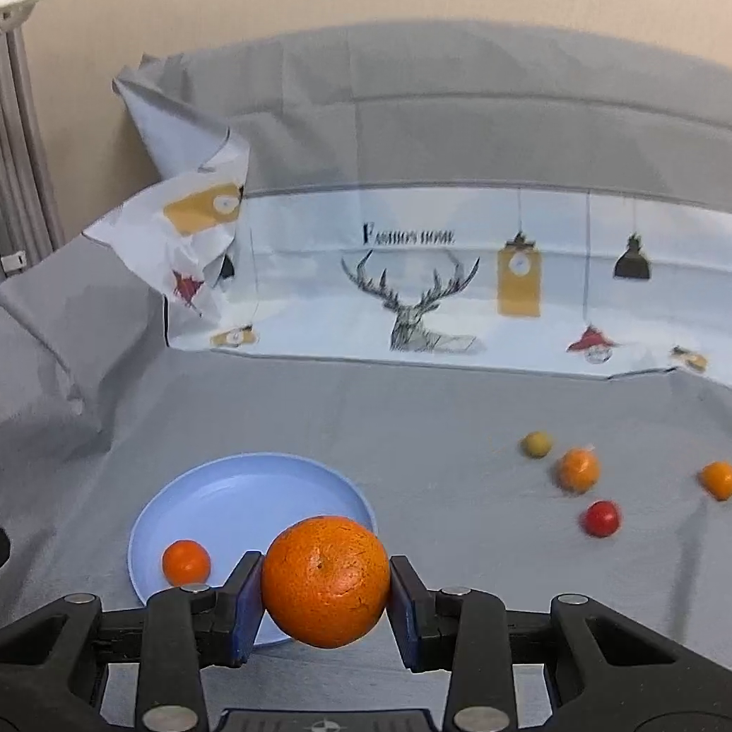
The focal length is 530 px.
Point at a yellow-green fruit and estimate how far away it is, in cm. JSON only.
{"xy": [538, 444], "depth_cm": 47.9}
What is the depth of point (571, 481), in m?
0.44
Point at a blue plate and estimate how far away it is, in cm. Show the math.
Location: (232, 505)
Edge pixels: (128, 554), (345, 477)
Size in the image = sqrt((345 - 128)^2 + (554 - 477)^2) = 230 px
True size: about 19.1 cm
Distance = focal length * true size / size in the image = 530 * 19.1 / 230 = 44.0 cm
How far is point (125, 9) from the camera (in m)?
0.68
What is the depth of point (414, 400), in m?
0.57
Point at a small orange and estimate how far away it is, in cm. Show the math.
Location: (326, 575)
Edge pixels: (261, 582), (389, 582)
Size in the image = 389 - 261 = 128 px
True size: about 3.0 cm
Distance = focal length * true size / size in the image = 530 * 3.0 / 128 = 12.4 cm
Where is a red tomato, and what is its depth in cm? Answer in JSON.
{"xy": [600, 518], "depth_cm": 39.8}
